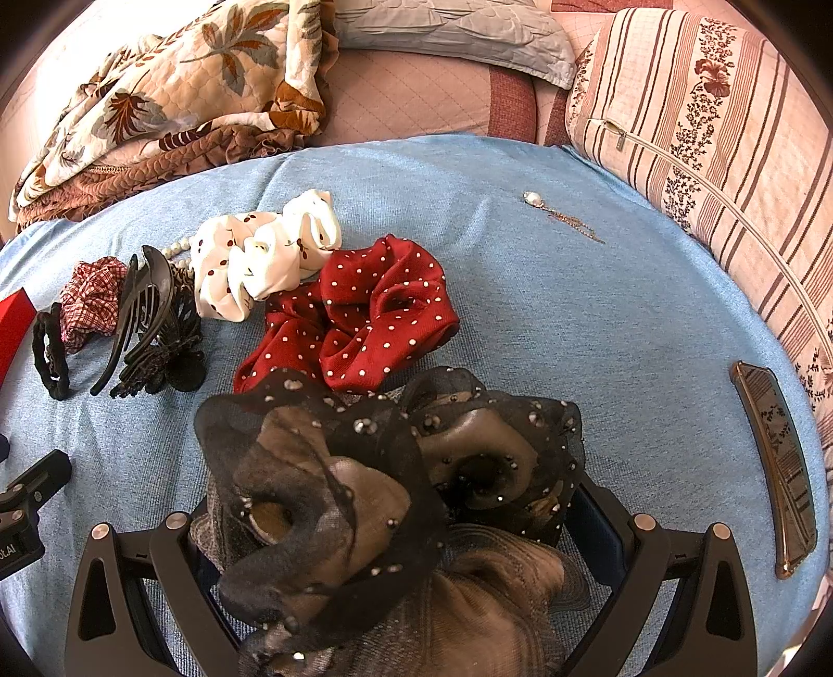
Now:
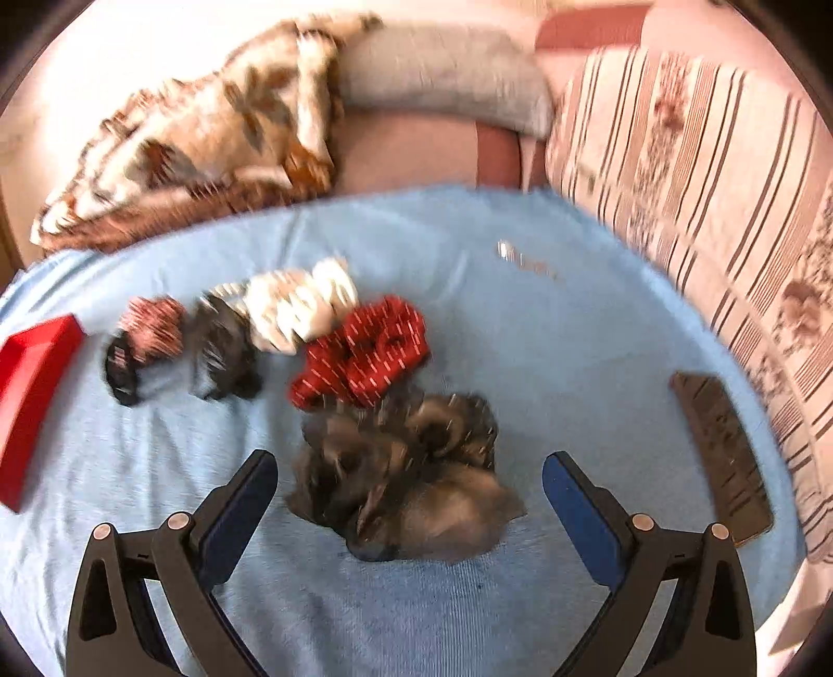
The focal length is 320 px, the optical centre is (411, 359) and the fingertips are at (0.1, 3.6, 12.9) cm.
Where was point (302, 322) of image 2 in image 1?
[255, 275]
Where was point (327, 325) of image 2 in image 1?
[292, 276]
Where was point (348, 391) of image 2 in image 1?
[319, 380]
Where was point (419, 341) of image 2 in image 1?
[438, 301]
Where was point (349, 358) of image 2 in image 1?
[326, 328]
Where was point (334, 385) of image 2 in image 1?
[296, 367]
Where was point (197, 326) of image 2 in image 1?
[130, 290]
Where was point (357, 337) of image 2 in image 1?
[339, 295]
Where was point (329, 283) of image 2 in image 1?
[301, 217]
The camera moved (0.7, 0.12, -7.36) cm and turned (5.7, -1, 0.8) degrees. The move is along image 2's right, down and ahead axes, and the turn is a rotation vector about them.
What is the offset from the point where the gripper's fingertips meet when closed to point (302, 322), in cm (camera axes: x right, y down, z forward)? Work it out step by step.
In image 1: (255, 275)
Lens distortion: too large to triangulate
Depth ≈ 19.6 cm
Right of the camera ≈ -7.0 cm
Down from the camera ≈ -2.4 cm
From the fingertips = (right, down, depth) − fingertips = (-7.0, -2.4, 19.6) − (0.1, 3.6, 12.9) = (-7.1, -6.0, 6.7) cm
Between the fingers? no
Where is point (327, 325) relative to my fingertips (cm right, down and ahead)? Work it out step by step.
In image 1: (292, 276)
Lens distortion: too large to triangulate
Depth ≈ 20.1 cm
Right of the camera = (x − centre x) × depth ÷ focal length = (327 − 411) × 20.1 ÷ 320 = -5.3 cm
Down from the camera = (y − centre y) × depth ÷ focal length = (325 − 359) × 20.1 ÷ 320 = -2.1 cm
From the fingertips = (right, down, depth) − fingertips = (-5.3, -2.1, 20.1) − (0.1, 3.6, 12.9) = (-5.4, -5.7, 7.2) cm
Between the fingers? no
